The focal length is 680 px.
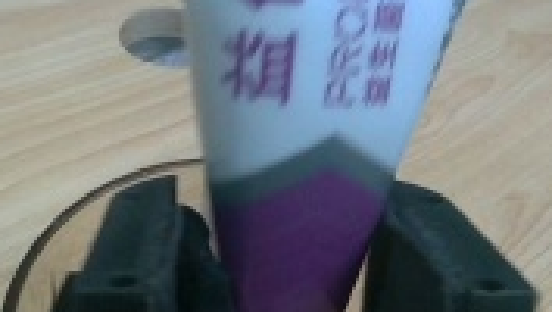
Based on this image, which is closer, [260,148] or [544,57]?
[260,148]

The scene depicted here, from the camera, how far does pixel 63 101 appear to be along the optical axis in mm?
289

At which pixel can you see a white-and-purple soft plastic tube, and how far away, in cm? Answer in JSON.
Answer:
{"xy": [316, 154], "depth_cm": 8.5}

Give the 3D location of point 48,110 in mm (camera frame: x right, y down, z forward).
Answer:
(-97, -19, 283)

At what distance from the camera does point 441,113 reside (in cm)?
32.9

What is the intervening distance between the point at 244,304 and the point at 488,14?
34.9 centimetres

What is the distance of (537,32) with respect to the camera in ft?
1.30

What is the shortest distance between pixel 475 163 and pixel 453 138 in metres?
0.02

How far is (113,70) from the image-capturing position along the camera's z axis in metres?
0.31

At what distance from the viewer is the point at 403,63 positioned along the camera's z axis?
84 millimetres

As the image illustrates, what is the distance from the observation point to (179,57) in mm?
325

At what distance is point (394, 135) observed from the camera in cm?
8.7

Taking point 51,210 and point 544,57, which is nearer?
point 51,210

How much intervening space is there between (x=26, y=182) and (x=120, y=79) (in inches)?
2.90

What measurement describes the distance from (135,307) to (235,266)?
2.1cm

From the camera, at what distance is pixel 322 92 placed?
82mm

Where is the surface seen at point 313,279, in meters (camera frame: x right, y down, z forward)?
(0.005, 0.017, 0.091)

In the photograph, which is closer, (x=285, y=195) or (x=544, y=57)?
(x=285, y=195)
